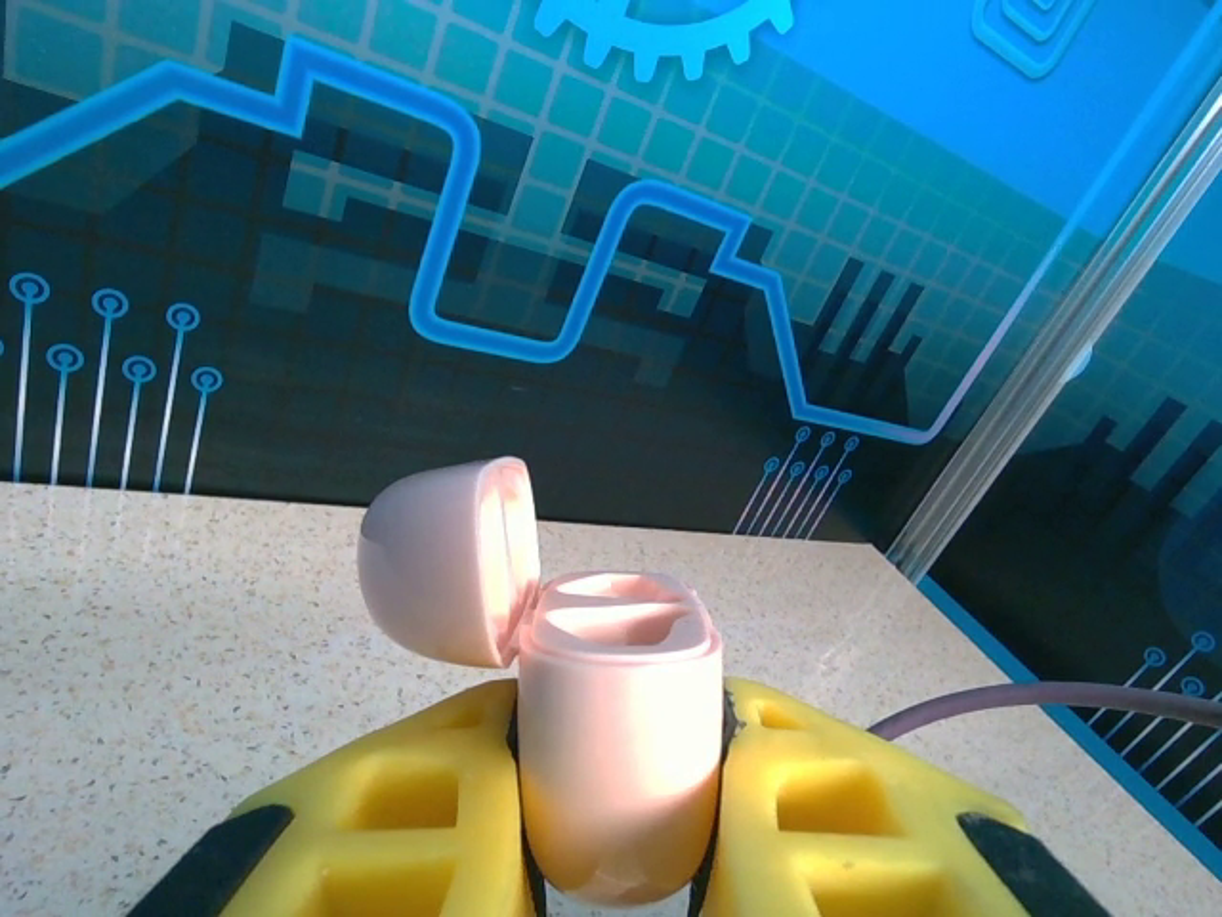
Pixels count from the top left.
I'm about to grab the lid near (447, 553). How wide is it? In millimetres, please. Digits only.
22
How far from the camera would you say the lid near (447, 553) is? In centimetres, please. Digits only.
8.5
